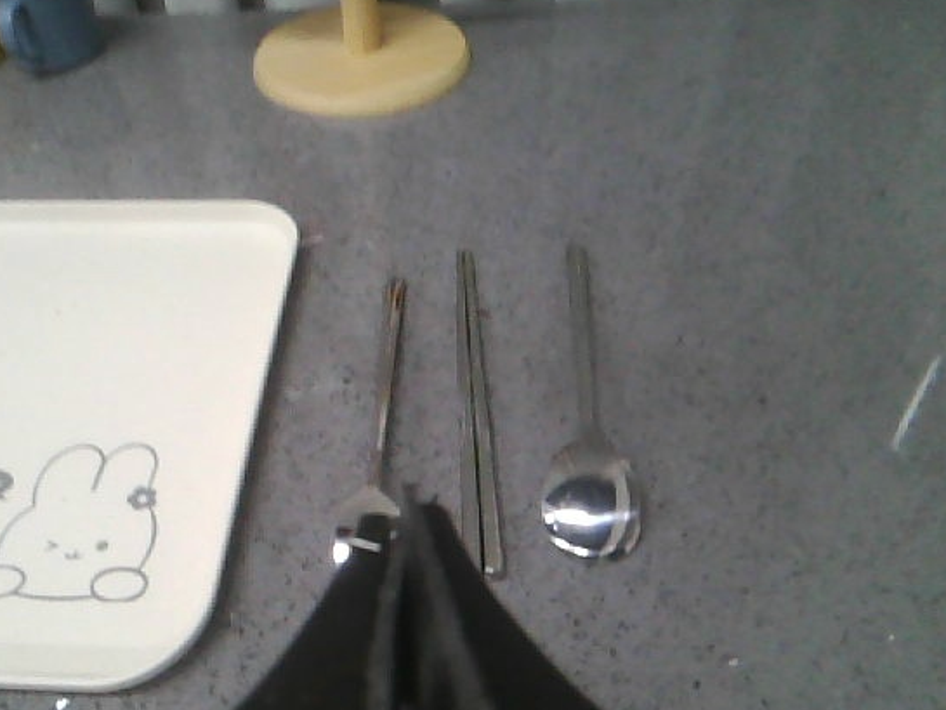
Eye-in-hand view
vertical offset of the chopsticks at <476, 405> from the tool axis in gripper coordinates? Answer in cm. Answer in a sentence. The up/down move of the end effector in its own frame that lines it up with the chopsticks at <476, 405> is 8.3 centimeters down.
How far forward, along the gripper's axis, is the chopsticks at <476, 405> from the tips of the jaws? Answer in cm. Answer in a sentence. Depth-wise, along the approach, the chopsticks at <476, 405> lies in front of the fingers by 23.5 centimeters.
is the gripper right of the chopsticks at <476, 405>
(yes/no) no
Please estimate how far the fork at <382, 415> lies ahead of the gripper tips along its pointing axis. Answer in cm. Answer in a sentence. Looking down the gripper's axis, the fingertips are behind the fork at <382, 415> by 23.1 centimeters.
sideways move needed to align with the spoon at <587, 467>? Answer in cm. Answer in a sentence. The arm's lateral step to align the jaws with the spoon at <587, 467> is 7.4 centimeters to the right.
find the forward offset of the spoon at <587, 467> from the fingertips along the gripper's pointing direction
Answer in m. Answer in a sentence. Looking down the gripper's axis, the fingertips are behind the spoon at <587, 467> by 0.202 meters.
